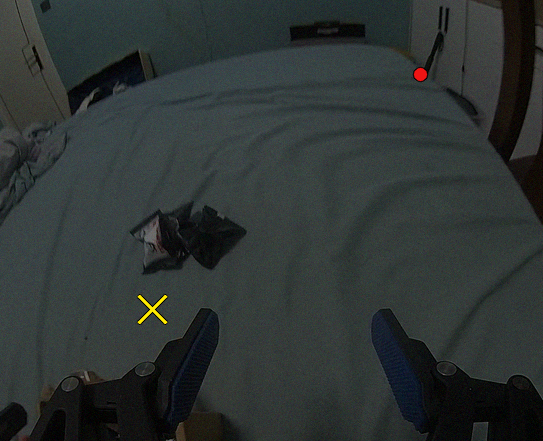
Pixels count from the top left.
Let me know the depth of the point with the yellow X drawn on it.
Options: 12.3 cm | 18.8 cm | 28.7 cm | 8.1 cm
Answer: 28.7 cm
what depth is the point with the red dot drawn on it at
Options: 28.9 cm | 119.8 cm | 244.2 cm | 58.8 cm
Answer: 58.8 cm
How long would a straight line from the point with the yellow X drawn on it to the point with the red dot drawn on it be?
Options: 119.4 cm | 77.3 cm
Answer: 77.3 cm
